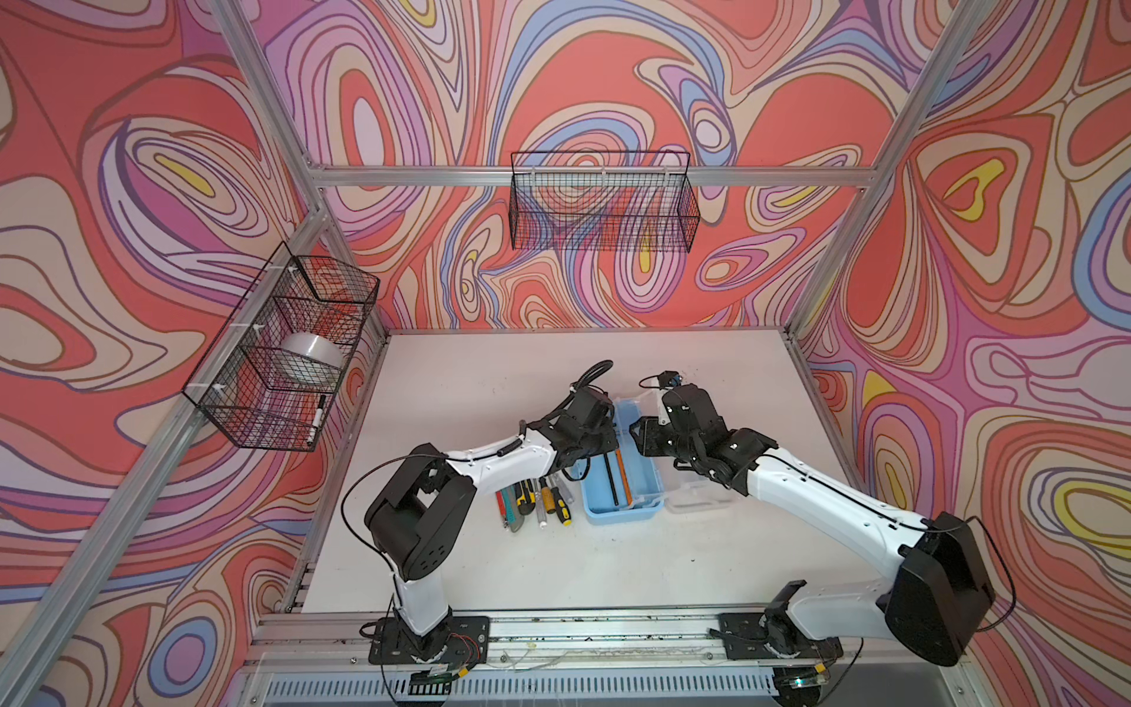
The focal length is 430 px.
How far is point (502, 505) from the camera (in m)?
0.900
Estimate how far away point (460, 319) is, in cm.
124.5
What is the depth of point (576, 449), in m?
0.685
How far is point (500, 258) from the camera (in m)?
1.108
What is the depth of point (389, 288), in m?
1.161
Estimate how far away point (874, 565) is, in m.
0.463
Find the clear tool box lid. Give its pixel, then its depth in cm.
(692, 490), 81.5 cm
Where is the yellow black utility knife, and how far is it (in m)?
(526, 504), 0.889 m
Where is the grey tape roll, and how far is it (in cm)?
(317, 357), 73.2 cm
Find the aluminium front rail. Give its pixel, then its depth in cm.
(609, 658), 73.7 cm
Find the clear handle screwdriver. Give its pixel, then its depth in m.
(562, 488), 0.918 m
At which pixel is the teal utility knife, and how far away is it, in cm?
(514, 515), 87.8 cm
